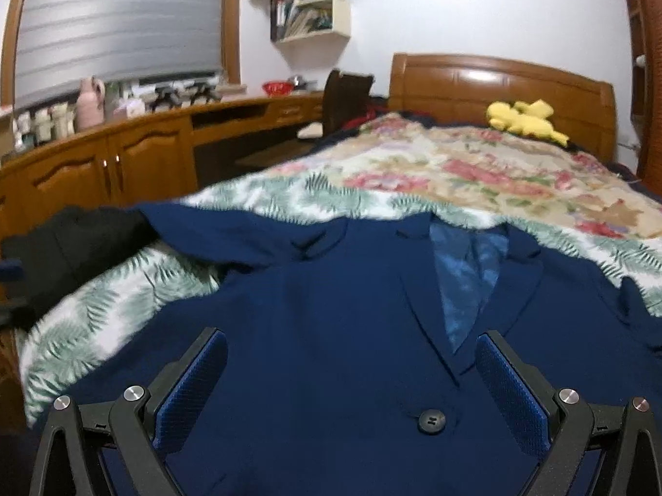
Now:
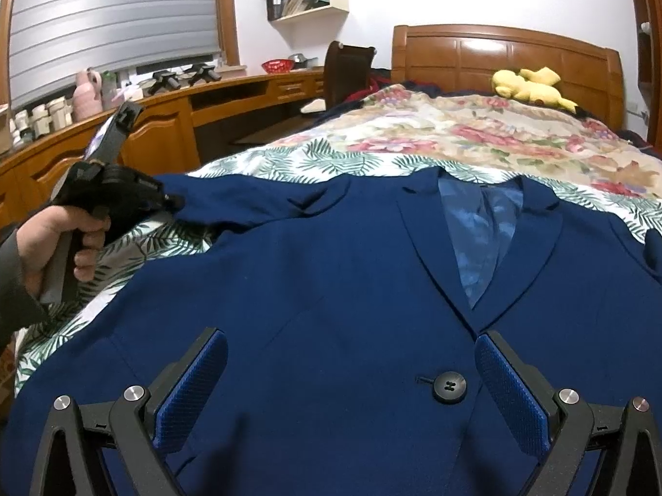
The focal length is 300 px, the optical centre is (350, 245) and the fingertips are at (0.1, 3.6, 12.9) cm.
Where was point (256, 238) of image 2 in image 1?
[261, 280]
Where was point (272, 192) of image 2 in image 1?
[275, 234]
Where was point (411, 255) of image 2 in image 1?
[401, 298]
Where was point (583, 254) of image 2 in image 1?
[559, 301]
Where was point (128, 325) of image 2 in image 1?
[148, 359]
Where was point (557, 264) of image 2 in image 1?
[533, 311]
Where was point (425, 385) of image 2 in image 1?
[410, 419]
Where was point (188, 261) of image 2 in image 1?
[199, 301]
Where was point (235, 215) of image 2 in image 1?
[241, 255]
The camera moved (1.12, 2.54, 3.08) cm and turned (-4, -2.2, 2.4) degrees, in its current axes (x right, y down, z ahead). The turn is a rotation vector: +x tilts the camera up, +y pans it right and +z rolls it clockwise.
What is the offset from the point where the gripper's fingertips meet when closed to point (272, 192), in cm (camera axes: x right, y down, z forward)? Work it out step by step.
Match in image 1: (275, 234)
Lens distortion: small
With the camera's turn undone = (275, 234) rotated by (4, 2.2, -2.4) degrees = (286, 216)
Parallax in y = 216 − 192 = 24 px
Pixels from centre = 216 − 245 = -29 px
Depth = (focal length × move down − pixels from centre × move ahead) ÷ parallax = (300 × 2.54 − (-29) × 3.08) ÷ 24 = (762 − (-89.32)) ÷ 24 = 851.32 ÷ 24 = 35.5 cm
Right of the camera ≈ -9.6 cm
Down from the camera ≈ -6.4 cm
From the fingertips = (right, down, depth) − fingertips = (-9.6, -6.4, 35.5) − (0.1, 3.6, 12.9) = (-9.7, -10.0, 22.6) cm
Between the fingers? no
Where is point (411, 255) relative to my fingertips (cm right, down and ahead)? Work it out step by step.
Match in image 1: (401, 298)
Lens distortion: too large to triangulate
Depth ≈ 27.4 cm
Right of the camera = (x − centre x) × depth ÷ focal length = (411 − 350) × 27.4 ÷ 300 = 5.6 cm
Down from the camera = (y − centre y) × depth ÷ focal length = (255 − 245) × 27.4 ÷ 300 = 0.9 cm
From the fingertips = (right, down, depth) − fingertips = (5.6, 0.9, 27.4) − (0.1, 3.6, 12.9) = (5.5, -2.7, 14.5) cm
Between the fingers? no
